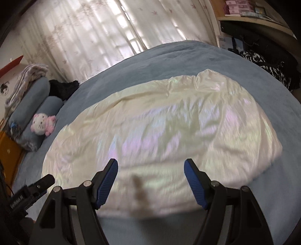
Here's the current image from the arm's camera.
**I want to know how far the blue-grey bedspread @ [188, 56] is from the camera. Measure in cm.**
~52.7 cm

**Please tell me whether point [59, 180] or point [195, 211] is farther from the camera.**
point [59, 180]

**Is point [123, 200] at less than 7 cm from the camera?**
no

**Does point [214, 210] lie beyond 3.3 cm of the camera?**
yes

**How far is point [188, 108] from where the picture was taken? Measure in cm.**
~20.8 cm

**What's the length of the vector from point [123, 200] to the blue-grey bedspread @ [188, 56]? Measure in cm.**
~68.4 cm

